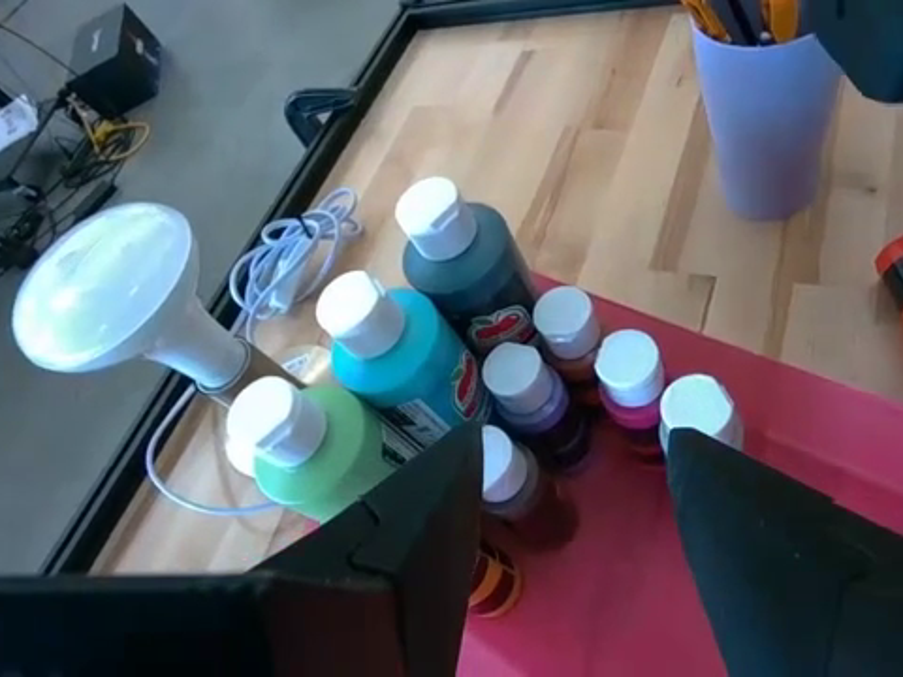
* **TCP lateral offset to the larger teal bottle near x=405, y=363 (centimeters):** 6 to the left
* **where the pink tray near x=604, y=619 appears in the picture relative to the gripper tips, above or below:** below
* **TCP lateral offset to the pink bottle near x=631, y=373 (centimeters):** 3 to the right
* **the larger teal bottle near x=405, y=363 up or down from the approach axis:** down
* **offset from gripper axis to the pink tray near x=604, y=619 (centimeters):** 3 to the right, then 17 down
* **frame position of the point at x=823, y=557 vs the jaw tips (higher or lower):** lower
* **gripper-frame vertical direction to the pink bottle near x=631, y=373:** down
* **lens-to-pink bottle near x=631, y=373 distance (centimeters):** 25
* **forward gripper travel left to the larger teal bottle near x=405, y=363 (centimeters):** 13
